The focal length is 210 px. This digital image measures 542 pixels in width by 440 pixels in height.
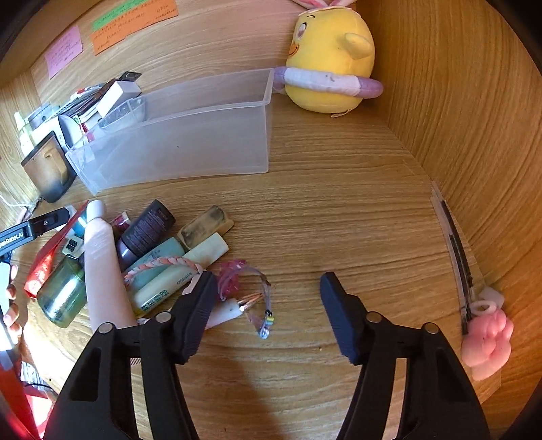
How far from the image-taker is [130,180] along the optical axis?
0.675 ft

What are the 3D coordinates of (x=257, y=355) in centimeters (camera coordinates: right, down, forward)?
(-0.5, 7.4, 10.1)

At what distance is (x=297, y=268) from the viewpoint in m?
0.133

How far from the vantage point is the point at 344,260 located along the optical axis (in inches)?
5.23

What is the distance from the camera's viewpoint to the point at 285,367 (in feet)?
0.313

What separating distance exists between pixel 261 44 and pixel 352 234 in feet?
1.175

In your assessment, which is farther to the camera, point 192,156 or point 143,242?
point 192,156

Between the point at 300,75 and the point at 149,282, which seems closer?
the point at 149,282

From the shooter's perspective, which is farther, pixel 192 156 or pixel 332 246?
pixel 192 156

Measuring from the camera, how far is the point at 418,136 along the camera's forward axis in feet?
0.593

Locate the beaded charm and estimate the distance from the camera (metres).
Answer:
(260,305), 0.120 metres

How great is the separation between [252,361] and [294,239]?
0.086m

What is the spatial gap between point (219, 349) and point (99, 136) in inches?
17.19

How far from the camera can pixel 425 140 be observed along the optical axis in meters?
0.170

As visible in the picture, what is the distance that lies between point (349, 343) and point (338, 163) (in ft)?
0.569

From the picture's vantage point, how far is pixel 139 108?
0.267 metres

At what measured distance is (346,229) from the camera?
0.486ft

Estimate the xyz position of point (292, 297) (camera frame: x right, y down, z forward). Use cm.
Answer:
(1.5, 4.4, 12.2)
